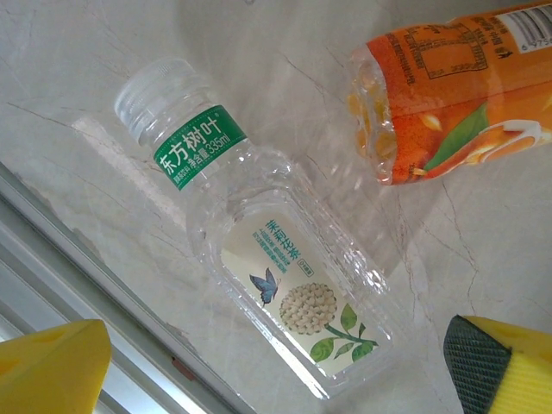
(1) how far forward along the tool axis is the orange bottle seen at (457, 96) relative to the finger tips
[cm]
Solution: 5.2
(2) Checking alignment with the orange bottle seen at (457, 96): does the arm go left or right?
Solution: right
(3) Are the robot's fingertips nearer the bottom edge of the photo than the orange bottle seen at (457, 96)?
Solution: yes
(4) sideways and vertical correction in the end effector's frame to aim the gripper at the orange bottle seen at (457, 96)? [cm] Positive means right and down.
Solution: 6.1, -5.6
